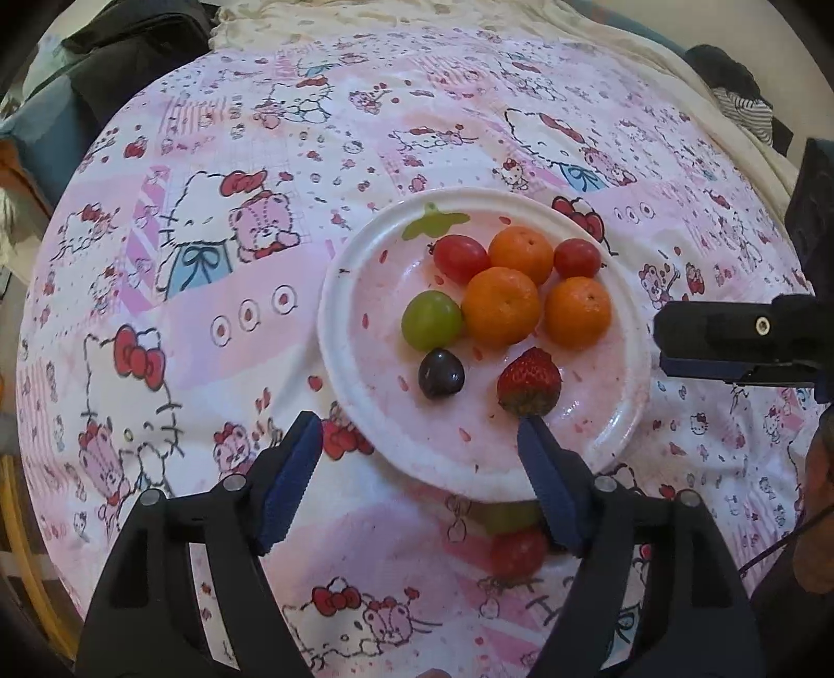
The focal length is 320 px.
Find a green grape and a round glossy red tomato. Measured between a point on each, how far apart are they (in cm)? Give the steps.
Green grape: at (432, 318), depth: about 16.5 cm
Round glossy red tomato: at (462, 257), depth: about 18.8 cm
Offset across the image: about 4.2 cm
Depth offset = 18.8 - 16.5 = 2.3 cm
Straight-line distance = sqrt(offset across the image^2 + depth offset^2) = sqrt(4.2^2 + 2.3^2) = 4.8 cm
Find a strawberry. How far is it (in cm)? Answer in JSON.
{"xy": [531, 379], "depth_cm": 14.9}
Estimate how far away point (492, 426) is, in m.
0.164
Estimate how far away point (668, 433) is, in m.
0.161
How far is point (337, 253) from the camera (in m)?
0.176
